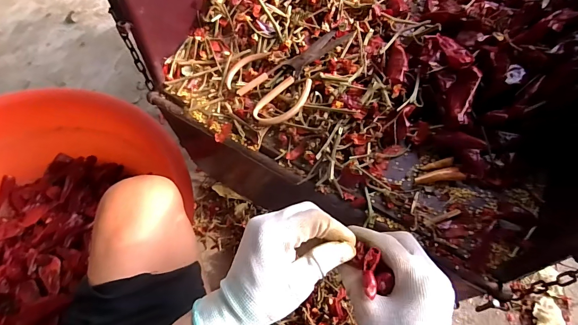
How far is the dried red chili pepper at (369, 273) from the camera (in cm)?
29.2
